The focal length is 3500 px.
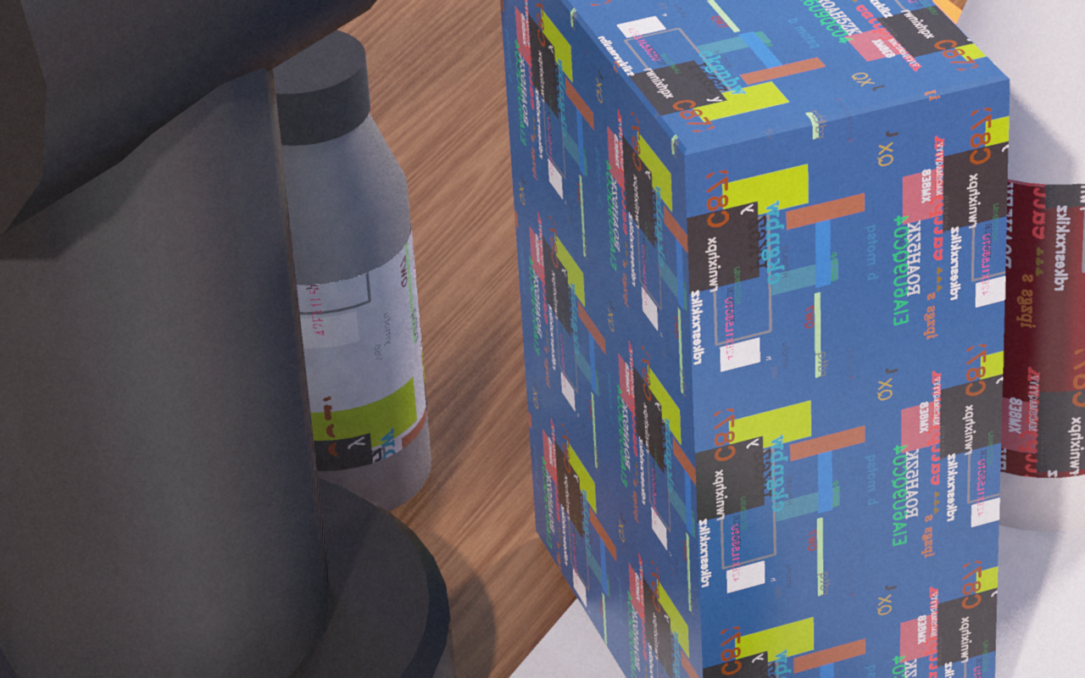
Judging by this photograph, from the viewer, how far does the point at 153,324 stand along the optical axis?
647mm

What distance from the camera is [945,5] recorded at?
863 millimetres

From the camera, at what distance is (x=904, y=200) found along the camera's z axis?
65.3cm

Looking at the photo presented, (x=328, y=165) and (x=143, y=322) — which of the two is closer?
(x=143, y=322)

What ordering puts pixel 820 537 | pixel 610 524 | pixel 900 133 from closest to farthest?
pixel 900 133 < pixel 820 537 < pixel 610 524

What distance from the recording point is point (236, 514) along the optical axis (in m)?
0.678

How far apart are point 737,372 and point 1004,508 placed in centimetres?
15.0

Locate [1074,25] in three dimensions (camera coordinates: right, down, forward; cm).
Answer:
(11.0, -6.5, 72.6)

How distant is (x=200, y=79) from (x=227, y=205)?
35 mm

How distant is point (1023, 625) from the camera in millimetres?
763

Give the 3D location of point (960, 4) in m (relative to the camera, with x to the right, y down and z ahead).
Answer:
(0.119, -0.095, 0.998)

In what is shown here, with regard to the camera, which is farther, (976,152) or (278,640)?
(278,640)

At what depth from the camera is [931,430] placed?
2.248 feet

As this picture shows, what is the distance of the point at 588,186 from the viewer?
693mm

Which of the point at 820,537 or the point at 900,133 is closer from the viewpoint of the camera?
the point at 900,133

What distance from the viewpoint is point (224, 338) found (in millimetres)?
657

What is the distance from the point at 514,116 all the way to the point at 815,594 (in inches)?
4.75

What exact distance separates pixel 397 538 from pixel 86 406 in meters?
0.108

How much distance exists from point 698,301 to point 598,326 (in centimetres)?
6.5

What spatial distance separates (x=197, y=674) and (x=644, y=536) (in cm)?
9.5

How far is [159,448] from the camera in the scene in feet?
2.172

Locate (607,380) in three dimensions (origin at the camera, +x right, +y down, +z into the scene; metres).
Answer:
(0.013, 0.009, 0.713)

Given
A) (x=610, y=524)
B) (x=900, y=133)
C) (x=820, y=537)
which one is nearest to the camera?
(x=900, y=133)
